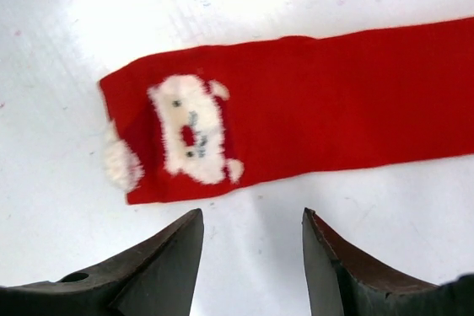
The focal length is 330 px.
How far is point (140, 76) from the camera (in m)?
0.18
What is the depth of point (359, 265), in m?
0.09
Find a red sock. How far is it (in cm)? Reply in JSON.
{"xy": [216, 120], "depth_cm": 18.8}
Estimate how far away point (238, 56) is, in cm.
17.9
